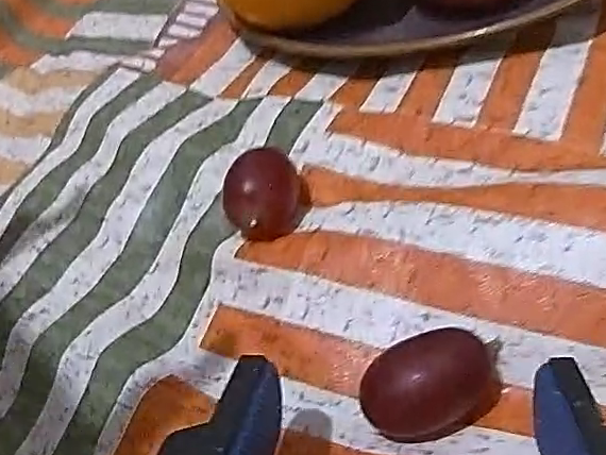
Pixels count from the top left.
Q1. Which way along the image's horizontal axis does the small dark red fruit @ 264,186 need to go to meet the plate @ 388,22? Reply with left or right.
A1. right

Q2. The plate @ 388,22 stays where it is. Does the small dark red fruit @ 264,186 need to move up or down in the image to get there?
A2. up

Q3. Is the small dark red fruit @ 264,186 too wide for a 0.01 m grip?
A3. yes

